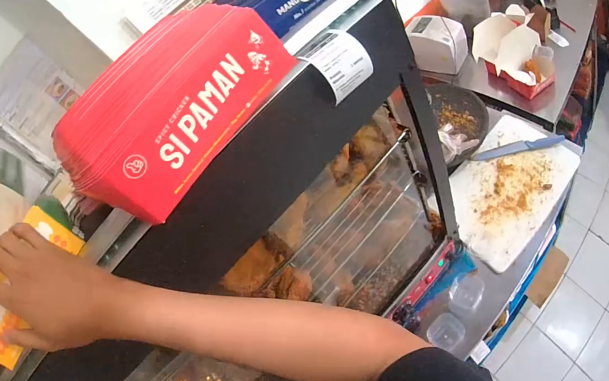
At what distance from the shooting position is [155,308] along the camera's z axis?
246 millimetres

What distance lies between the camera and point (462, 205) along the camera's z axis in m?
0.855

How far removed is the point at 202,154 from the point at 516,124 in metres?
1.036

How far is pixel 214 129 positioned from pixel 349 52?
170mm

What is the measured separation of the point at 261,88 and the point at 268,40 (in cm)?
4.2

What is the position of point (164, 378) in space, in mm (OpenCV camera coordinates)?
(-221, 307, 453)

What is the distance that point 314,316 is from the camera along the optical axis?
0.268m

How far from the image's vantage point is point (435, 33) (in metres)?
1.092

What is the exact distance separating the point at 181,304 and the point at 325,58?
0.266m

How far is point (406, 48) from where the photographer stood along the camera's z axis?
0.401m

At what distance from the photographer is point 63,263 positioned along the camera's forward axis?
0.238m

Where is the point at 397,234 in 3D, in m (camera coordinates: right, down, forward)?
(0.208, 0.093, 0.729)

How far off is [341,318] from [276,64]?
0.217 metres

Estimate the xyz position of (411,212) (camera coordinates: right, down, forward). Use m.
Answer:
(0.245, 0.045, 0.742)

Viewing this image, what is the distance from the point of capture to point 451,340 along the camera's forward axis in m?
0.647

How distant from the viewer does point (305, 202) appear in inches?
18.70

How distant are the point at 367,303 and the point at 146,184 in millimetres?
582

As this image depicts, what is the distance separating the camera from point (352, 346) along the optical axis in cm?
25.9
